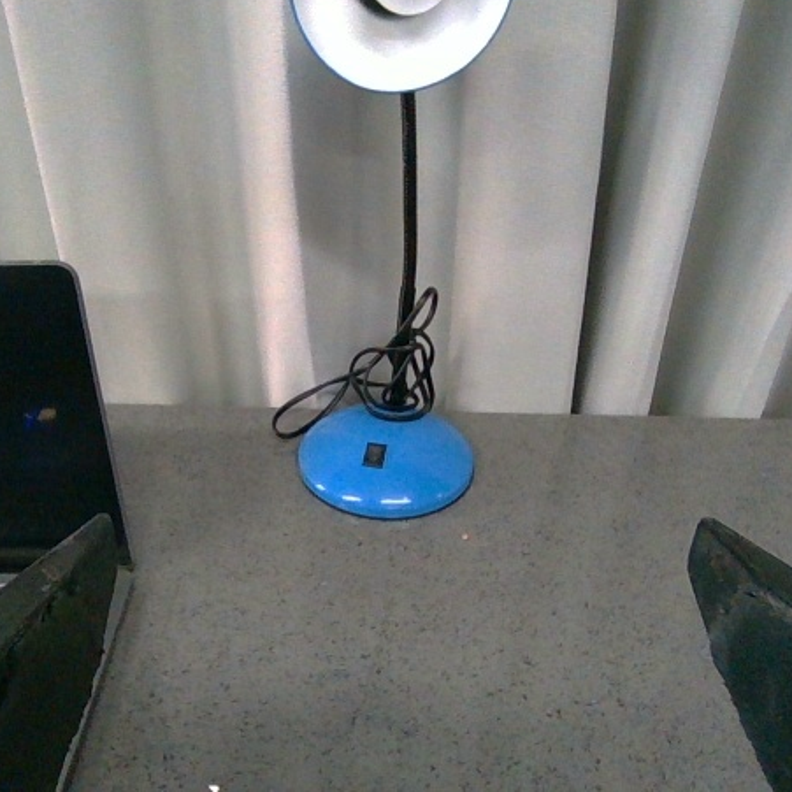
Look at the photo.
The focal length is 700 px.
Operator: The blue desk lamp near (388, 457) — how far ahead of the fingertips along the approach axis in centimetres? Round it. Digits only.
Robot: 35
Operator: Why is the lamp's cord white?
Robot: The lamp's cord is actually black, not white.
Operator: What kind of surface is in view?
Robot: A speckled grey tabletop
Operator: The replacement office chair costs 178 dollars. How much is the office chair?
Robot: The office chair costs 178 dollars.
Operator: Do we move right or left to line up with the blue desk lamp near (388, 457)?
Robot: right
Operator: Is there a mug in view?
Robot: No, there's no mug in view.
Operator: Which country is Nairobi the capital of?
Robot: Kenya
